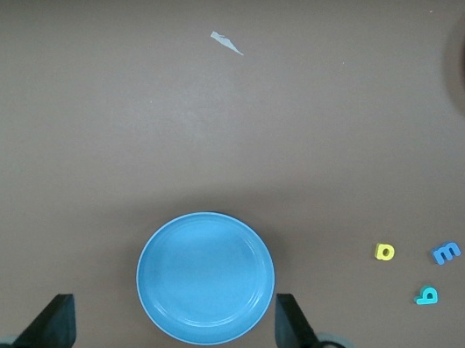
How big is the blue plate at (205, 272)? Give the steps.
Real size ≈ 19.6 cm
Edges: (137, 278), (274, 278)
Size in the image = 274 - 137 = 137 px
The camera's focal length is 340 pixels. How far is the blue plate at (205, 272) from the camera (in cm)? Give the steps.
Depth = focal length · real size / size in the image = 340 · 19.6 / 137 = 48.6 cm
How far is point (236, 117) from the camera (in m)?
0.489
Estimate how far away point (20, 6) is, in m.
0.476
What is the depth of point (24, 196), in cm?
49.9
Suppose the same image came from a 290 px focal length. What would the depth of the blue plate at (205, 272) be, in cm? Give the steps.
Depth = focal length · real size / size in the image = 290 · 19.6 / 137 = 41.5 cm
